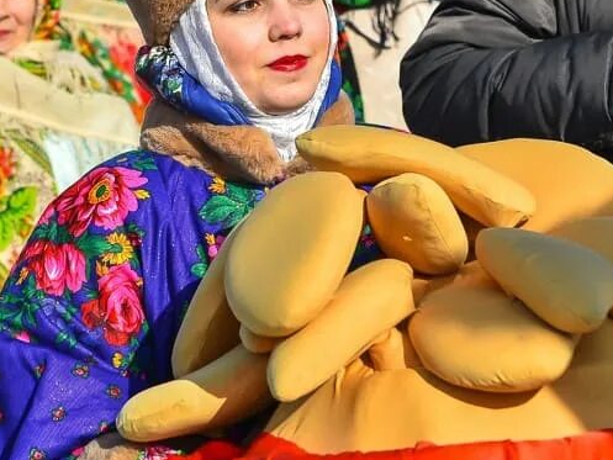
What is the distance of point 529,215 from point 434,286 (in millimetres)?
134

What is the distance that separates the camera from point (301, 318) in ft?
6.99

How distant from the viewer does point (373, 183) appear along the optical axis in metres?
2.38

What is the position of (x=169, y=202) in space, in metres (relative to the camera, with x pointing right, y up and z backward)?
(-0.17, 0.03, -2.64)

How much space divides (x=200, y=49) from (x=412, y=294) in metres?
0.66

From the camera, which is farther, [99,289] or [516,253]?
[99,289]

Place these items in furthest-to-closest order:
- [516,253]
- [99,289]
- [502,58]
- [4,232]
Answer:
1. [4,232]
2. [502,58]
3. [99,289]
4. [516,253]

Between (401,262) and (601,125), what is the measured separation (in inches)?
50.4

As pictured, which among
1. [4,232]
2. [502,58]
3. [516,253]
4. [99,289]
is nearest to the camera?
[516,253]

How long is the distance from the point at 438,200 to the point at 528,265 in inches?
5.9

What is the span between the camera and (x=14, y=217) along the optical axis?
5.23 m

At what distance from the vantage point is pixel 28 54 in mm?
5661

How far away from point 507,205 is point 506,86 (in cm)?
129

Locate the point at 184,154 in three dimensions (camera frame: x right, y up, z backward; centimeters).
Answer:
(-16, 10, -271)

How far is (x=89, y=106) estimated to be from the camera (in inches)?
219

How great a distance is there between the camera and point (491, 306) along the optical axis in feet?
6.90

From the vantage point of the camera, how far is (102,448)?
2.36m

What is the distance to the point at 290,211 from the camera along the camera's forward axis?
87.2 inches

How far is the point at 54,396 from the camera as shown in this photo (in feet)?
8.14

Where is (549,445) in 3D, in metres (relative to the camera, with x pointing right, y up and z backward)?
(0.23, -0.21, -2.01)

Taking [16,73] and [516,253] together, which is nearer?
[516,253]

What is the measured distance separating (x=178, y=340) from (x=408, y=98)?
1.45 metres
